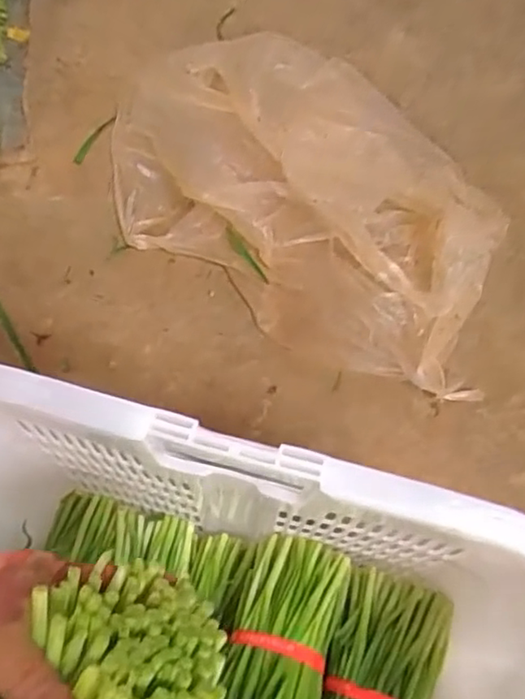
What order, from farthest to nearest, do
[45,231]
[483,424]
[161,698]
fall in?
[45,231] > [483,424] > [161,698]

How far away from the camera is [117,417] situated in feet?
1.26

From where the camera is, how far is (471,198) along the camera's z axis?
0.83 m

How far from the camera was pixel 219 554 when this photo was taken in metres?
0.60

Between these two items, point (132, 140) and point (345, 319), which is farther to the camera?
point (132, 140)

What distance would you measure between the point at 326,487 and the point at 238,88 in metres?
0.62

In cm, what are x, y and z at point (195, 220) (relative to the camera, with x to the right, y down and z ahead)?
(-8.7, -16.7, 82.2)

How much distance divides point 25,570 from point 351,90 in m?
0.74

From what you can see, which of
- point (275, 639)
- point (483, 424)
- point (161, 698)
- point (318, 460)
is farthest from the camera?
point (483, 424)

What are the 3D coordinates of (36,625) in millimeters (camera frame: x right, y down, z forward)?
(-105, 128, 288)

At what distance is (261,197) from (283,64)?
0.17m

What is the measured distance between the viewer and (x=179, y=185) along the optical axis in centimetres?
83.6

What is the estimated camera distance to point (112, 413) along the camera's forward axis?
386 millimetres

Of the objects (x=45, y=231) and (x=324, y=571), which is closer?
(x=324, y=571)

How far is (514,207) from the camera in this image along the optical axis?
883 mm

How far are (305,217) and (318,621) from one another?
0.50 meters

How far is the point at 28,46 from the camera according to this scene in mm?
980

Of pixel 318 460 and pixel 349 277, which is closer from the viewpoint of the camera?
pixel 318 460

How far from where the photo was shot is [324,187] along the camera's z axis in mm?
806

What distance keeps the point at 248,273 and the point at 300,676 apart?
48.5 centimetres

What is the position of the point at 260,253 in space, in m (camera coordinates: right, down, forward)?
(-0.003, -0.121, 0.804)

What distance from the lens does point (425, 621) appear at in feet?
1.67

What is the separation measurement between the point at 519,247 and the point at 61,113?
0.68m
